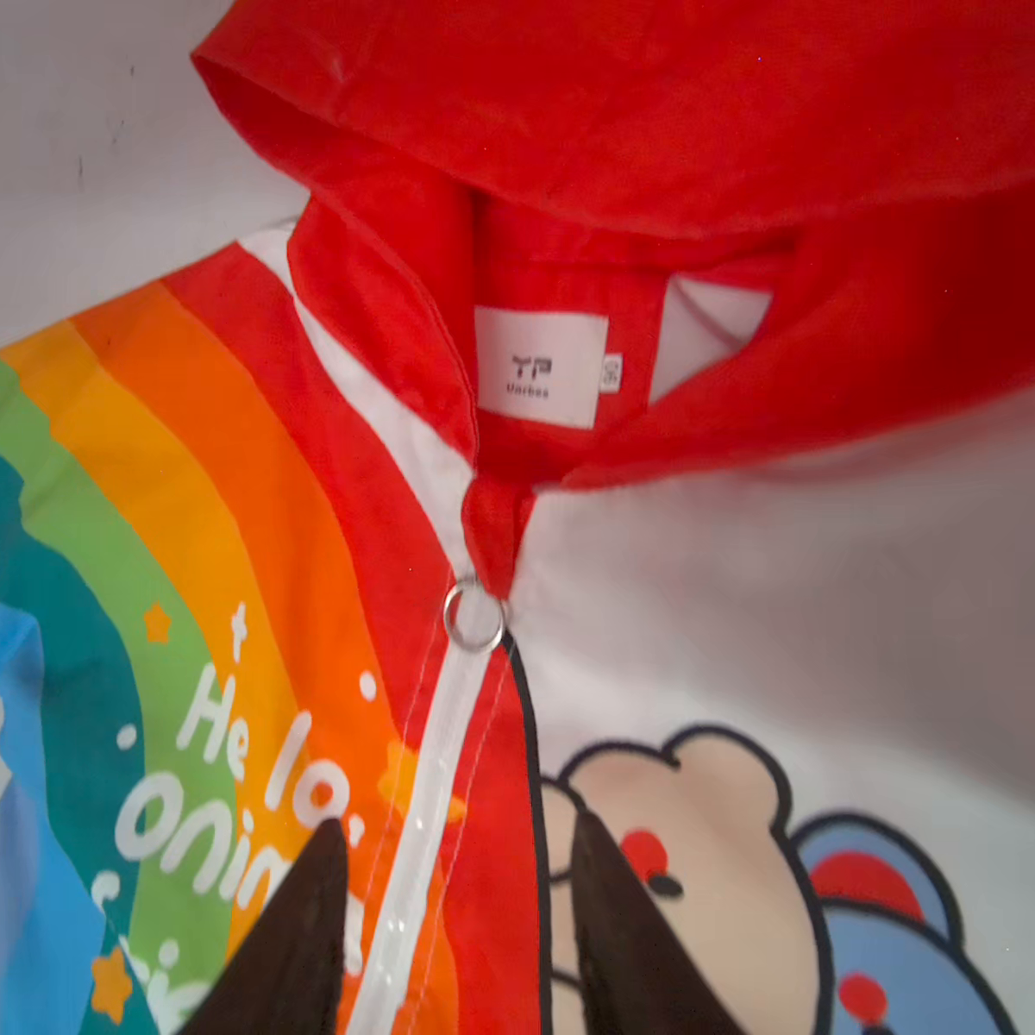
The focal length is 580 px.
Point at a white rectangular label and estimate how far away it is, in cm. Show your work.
Pixel: (539, 350)
Edges: (535, 420), (542, 312)
Span in the image = sqrt((542 - 535)^2 + (420 - 312)^2) = 108 px
True span: about 3.2 cm
Distance = focal length * true span / span in the image = 580 * 3.2 / 108 = 17.2 cm
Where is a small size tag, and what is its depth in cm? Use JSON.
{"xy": [614, 357], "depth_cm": 17.5}
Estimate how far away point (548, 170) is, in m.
0.165
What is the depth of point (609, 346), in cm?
17.6
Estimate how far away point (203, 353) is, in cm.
23.4
